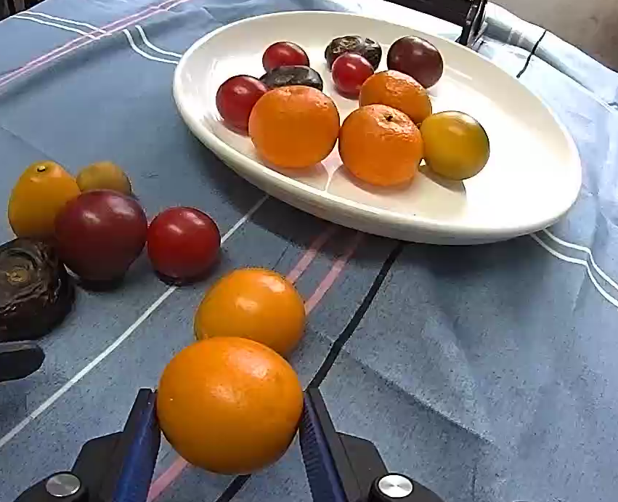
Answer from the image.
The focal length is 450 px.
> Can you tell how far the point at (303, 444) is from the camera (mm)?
107 mm.
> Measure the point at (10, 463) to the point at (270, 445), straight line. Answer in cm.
9.9 cm.
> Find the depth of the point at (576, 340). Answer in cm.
19.0 cm.
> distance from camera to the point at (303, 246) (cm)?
20.6 cm.
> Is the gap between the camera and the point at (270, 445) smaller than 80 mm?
Nope.
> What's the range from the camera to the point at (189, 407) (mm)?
99 mm.
